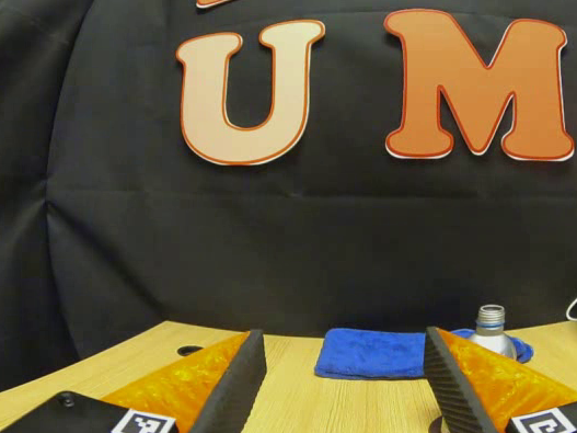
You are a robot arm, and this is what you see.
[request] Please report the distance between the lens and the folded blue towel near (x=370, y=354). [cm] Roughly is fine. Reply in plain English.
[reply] From the viewpoint of this photo, the folded blue towel near (x=370, y=354) is 55 cm away.
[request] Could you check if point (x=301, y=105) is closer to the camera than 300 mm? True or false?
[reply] False.
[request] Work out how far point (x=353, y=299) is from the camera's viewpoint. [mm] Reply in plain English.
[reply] From where the picture was taken, point (x=353, y=299) is about 649 mm away.
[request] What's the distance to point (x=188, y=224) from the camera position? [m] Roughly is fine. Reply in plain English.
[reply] Point (x=188, y=224) lies at roughly 0.70 m from the camera.
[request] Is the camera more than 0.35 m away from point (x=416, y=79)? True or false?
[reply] True.
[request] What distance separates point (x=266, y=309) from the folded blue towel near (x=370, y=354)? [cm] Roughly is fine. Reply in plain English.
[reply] Measured point to point, point (x=266, y=309) and the folded blue towel near (x=370, y=354) are 24 cm apart.
